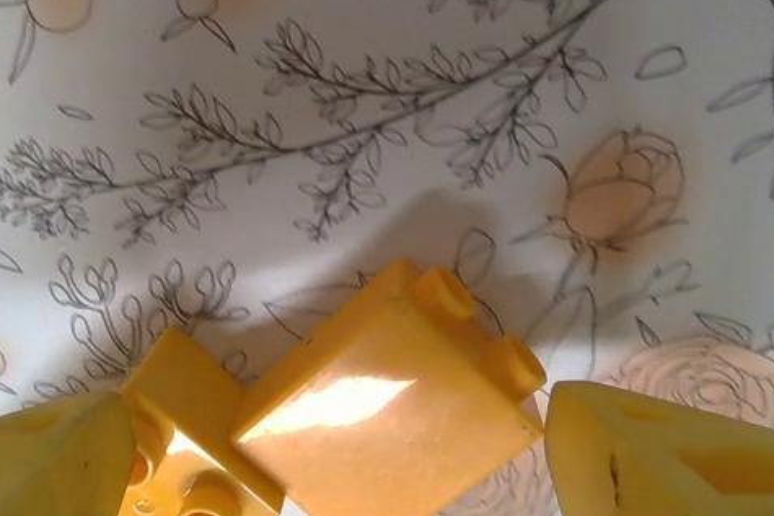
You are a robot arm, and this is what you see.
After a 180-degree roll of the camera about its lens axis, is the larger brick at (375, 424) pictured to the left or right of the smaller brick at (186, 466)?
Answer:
left
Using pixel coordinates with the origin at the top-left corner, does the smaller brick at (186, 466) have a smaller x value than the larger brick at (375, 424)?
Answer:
yes
